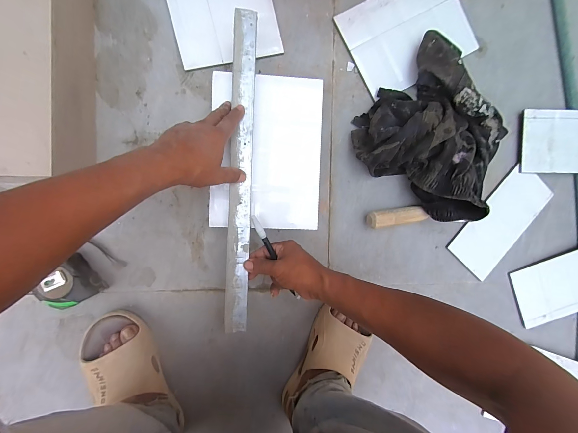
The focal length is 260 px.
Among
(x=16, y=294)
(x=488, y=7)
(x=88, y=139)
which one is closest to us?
(x=16, y=294)

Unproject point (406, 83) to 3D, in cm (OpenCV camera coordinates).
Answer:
(22.7, -25.6, 50.7)

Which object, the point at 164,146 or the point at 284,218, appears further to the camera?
the point at 284,218

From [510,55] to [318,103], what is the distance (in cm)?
44.7

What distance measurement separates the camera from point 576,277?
21.81 inches

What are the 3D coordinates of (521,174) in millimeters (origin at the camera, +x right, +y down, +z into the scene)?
(477, -87, 540)

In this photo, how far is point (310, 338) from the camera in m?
0.501

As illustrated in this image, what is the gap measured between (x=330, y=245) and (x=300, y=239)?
0.206 feet

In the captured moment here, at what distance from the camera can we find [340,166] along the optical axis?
0.510 m

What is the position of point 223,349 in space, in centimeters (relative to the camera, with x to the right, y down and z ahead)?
(-12.4, 25.1, 49.5)

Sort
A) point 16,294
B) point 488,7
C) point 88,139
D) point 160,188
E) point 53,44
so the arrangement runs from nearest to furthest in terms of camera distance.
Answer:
point 16,294, point 160,188, point 53,44, point 88,139, point 488,7

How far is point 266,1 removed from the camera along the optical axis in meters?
0.471

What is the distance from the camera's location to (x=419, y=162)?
474 millimetres

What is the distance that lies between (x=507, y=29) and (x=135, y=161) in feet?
2.393

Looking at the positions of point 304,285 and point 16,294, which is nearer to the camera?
point 16,294

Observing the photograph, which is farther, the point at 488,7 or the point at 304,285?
the point at 488,7

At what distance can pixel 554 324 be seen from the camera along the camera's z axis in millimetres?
583

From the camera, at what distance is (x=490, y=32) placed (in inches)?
20.87

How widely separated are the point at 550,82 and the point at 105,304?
0.974 meters

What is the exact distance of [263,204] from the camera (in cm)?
44.1

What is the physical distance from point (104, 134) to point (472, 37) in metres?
0.719

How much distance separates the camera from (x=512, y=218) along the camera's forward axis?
549 millimetres

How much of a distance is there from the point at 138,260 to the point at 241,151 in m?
0.272
